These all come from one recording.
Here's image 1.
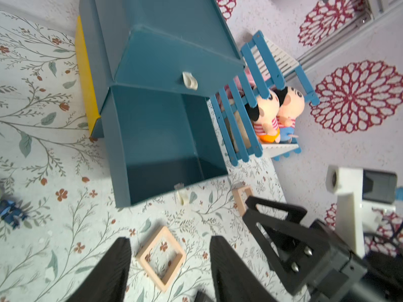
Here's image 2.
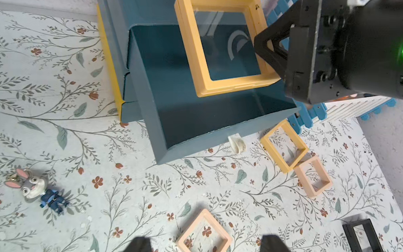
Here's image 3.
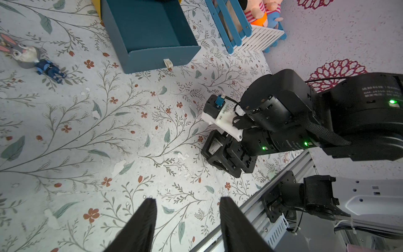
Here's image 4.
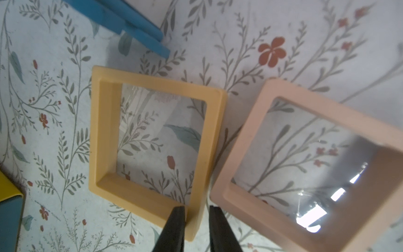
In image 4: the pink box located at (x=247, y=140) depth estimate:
7.9cm.
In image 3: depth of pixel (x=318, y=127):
16.9cm.
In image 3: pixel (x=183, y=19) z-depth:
36.5cm.
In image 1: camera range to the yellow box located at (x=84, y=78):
26.9cm.
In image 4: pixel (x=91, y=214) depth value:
15.3cm.
